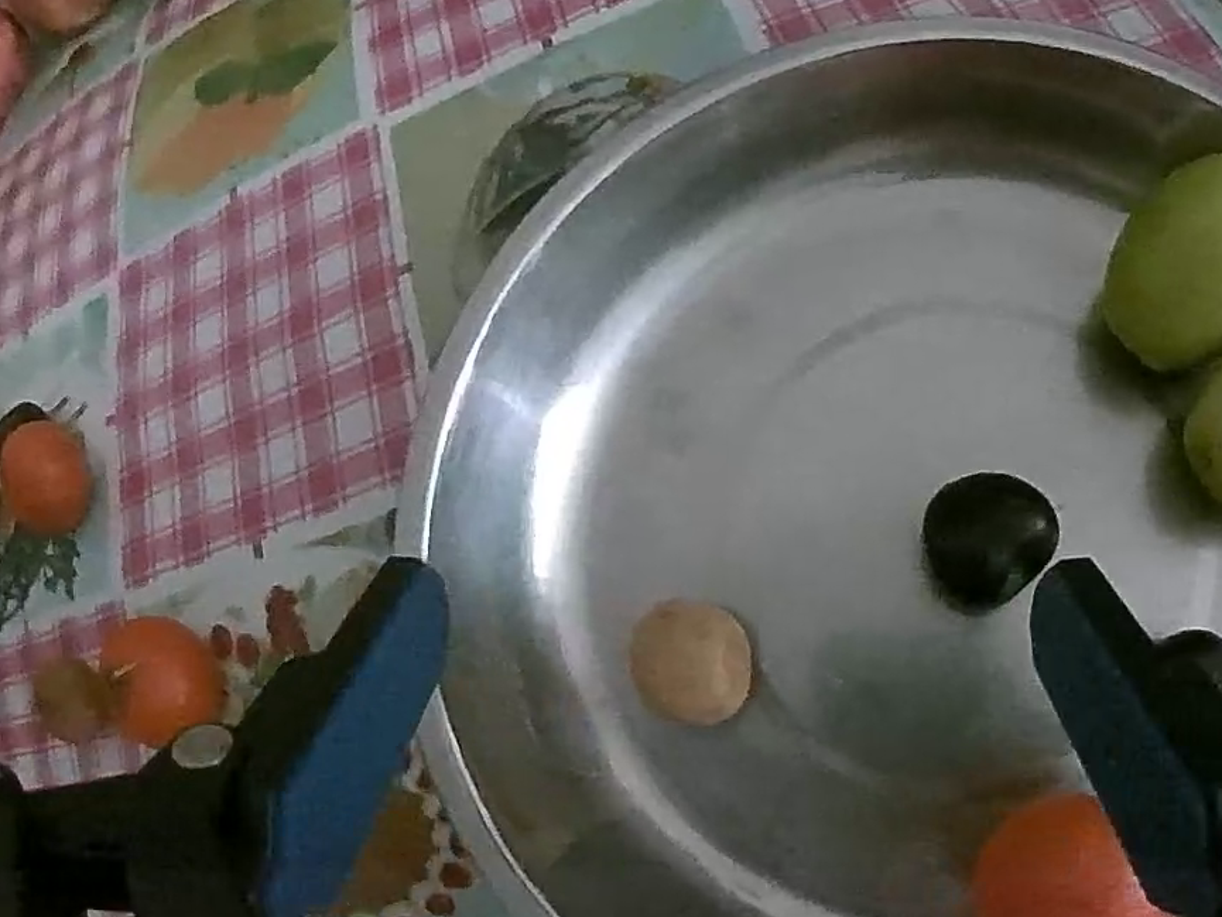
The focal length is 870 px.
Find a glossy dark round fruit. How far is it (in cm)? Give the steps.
Pixel: (989, 541)
Opposite edges: (935, 586), (1035, 486)
Apparent size = √((1035 − 935)² + (586 − 486)²) = 141 px
True size ≈ 2.8 cm
Depth = focal length × true size / apparent size = 870 × 2.8 / 141 = 17.3 cm
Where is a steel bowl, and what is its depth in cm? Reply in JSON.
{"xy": [513, 358], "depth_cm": 19.0}
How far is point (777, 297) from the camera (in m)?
0.21
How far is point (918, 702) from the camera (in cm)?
16.8
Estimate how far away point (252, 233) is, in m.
0.26
